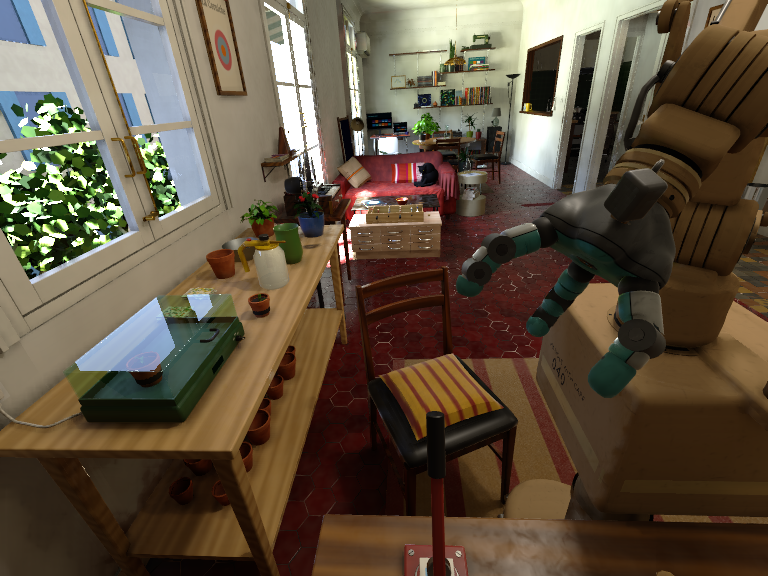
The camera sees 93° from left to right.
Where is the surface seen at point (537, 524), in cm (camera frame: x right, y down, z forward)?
(26.7, 41.2, 63.7)

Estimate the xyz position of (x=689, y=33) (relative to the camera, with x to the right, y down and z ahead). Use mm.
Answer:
(2500, -2083, 2993)

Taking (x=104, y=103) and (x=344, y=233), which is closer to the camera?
(x=104, y=103)

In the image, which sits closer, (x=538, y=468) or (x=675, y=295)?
(x=675, y=295)

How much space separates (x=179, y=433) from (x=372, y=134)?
8.460 meters

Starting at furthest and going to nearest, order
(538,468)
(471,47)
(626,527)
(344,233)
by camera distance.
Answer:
(471,47)
(344,233)
(538,468)
(626,527)

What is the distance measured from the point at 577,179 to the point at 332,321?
4.469 meters

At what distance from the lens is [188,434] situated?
0.807 m

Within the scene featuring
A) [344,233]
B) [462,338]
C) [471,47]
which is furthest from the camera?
[471,47]

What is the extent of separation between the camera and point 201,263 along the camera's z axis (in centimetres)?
172.4

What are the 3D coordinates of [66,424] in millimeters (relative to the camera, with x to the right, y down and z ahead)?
(-742, 319, 854)

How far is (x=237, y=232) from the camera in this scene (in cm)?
209.1

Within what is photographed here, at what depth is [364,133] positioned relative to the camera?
781.0cm

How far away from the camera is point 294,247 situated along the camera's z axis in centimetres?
160.4

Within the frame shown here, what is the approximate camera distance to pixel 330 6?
489.3cm

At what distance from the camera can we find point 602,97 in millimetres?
4338

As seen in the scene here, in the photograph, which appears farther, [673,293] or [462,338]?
[462,338]

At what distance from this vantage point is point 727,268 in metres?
0.535

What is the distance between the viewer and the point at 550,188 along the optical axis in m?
5.929

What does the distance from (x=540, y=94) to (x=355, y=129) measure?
529.6 cm

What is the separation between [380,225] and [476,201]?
1.773 metres

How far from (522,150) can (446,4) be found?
3101 millimetres

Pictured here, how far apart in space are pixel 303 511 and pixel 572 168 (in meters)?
7.839
